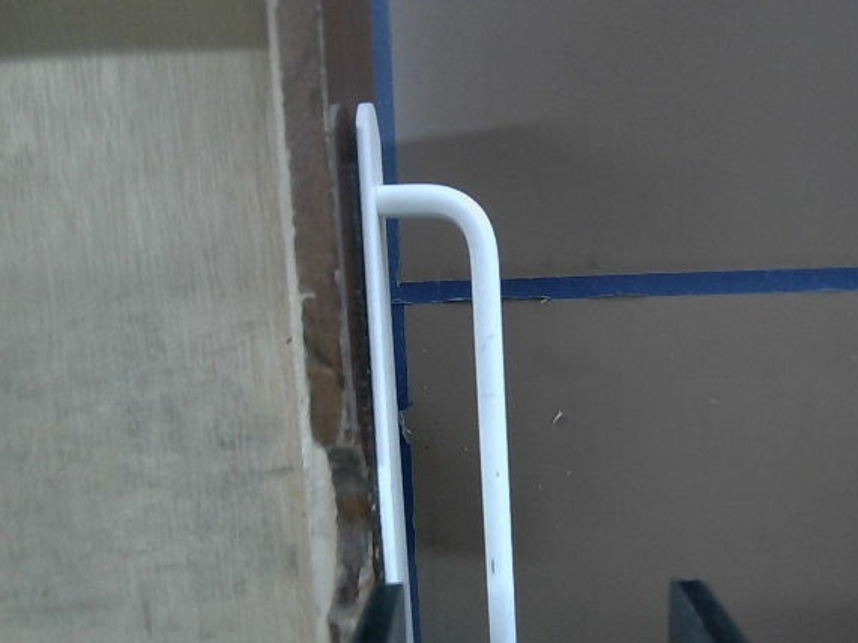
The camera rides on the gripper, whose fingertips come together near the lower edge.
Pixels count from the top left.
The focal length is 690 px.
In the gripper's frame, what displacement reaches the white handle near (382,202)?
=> Left 3.8 cm; up 9.7 cm; forward 2.4 cm.
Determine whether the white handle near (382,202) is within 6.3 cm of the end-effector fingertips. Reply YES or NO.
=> NO.
